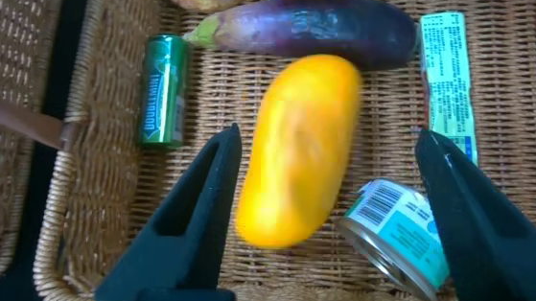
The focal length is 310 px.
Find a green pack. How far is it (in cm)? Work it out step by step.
Pixel: (161, 87)
Endpoints: (159, 146), (168, 34)
Apparent span = √((168 - 159)² + (146 - 34)²) = 112 px
Physical span ≈ 8.5 cm
Distance = focal length × physical span / apparent span = 310 × 8.5 / 112 = 23.5 cm
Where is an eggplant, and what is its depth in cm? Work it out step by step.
Pixel: (307, 26)
Endpoints: (217, 12), (415, 42)
Apparent span = √((415 - 217)² + (42 - 12)²) = 200 px
Physical span ≈ 14.1 cm
Distance = focal length × physical span / apparent span = 310 × 14.1 / 200 = 21.9 cm
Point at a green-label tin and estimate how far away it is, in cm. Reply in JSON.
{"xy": [403, 232], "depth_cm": 15.2}
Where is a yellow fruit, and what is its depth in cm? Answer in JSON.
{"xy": [298, 150], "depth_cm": 16.8}
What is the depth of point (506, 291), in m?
0.069
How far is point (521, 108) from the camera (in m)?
0.220
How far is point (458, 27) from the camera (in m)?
0.214
